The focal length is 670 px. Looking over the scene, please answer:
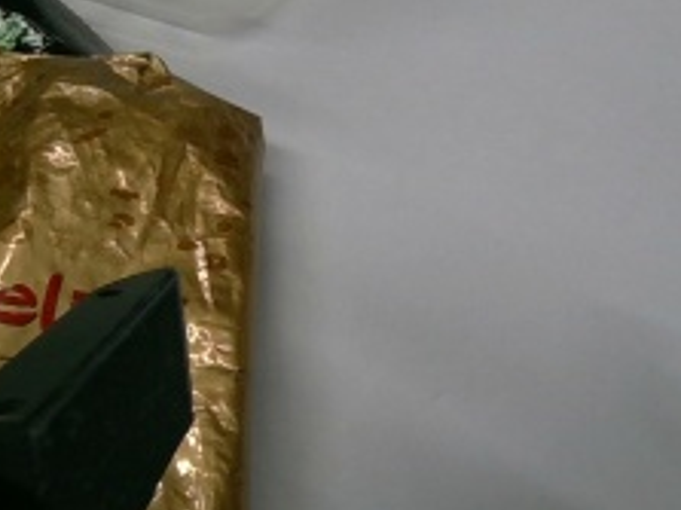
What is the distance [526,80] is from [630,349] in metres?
0.09

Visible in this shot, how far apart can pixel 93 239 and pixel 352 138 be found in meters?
0.08

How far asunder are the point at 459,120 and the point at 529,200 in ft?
0.12

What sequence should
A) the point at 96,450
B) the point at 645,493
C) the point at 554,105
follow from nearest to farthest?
1. the point at 96,450
2. the point at 645,493
3. the point at 554,105

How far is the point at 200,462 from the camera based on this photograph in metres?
0.12

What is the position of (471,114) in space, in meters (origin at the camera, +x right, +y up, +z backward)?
(0.039, 0.042, -0.194)

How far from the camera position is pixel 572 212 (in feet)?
0.55

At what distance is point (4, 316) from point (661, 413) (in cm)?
13.0

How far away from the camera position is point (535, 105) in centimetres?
19.3

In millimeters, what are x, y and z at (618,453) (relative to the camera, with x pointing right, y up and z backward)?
(57, -41, -131)

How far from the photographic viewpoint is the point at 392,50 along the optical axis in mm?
216

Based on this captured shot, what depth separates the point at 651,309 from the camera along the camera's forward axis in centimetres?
14.9

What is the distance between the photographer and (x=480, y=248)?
165 millimetres

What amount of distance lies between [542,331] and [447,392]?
0.03 m

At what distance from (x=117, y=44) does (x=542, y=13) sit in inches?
5.64

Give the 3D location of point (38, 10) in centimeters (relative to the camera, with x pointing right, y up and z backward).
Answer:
(-8.7, 7.1, -20.0)

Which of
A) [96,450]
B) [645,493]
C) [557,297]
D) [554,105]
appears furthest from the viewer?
[554,105]

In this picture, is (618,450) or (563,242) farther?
(563,242)

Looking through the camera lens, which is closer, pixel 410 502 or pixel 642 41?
pixel 410 502

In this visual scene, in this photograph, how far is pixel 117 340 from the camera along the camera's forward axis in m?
0.08

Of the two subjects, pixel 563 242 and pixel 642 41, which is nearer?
pixel 563 242

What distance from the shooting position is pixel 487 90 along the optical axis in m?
0.20

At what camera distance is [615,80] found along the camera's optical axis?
0.640 ft
